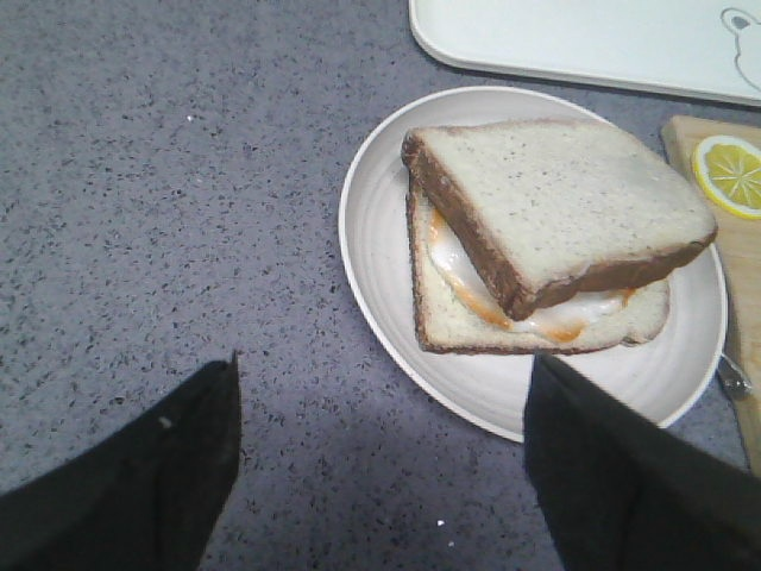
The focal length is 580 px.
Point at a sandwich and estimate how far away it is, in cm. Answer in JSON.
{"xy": [568, 220], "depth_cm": 25.8}
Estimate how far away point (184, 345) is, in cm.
25.2
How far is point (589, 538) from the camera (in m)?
0.088
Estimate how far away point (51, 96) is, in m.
0.298
